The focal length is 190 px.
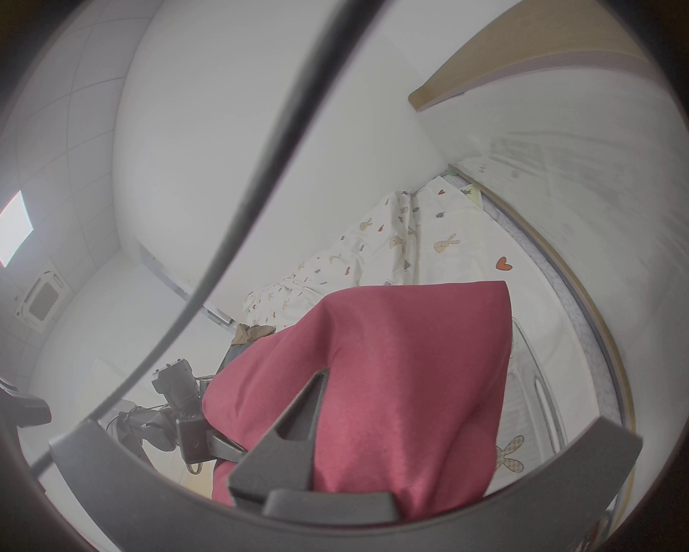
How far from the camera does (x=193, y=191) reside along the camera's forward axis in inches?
43.43

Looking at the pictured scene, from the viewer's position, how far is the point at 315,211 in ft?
3.59

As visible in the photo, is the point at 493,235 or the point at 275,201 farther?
the point at 275,201

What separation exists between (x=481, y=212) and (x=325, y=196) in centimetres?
80.9

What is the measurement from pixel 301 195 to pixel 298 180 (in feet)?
0.30

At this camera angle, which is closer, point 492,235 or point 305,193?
point 492,235

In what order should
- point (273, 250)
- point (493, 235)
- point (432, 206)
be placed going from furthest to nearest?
point (273, 250) → point (432, 206) → point (493, 235)

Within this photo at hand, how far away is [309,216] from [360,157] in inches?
18.25

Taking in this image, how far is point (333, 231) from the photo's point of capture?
3.820ft

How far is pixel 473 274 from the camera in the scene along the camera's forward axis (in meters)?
0.39

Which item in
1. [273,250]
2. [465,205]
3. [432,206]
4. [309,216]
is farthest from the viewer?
[273,250]

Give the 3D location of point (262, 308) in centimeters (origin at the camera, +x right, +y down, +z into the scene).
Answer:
(-63.7, 24.7, 138.6)

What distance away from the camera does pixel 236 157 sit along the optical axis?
0.91 meters

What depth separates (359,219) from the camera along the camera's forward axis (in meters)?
1.08

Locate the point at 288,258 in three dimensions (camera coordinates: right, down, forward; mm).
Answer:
(-419, -140, 1387)

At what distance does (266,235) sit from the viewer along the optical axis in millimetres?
1280

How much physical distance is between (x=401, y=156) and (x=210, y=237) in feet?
5.15

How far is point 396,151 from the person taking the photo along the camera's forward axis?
0.81m

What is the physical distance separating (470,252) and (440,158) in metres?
0.65

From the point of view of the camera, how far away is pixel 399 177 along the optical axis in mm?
884

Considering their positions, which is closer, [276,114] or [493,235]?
[493,235]

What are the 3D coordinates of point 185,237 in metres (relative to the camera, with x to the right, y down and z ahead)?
(-1.529, -0.387, 1.452)

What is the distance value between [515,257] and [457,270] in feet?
0.48
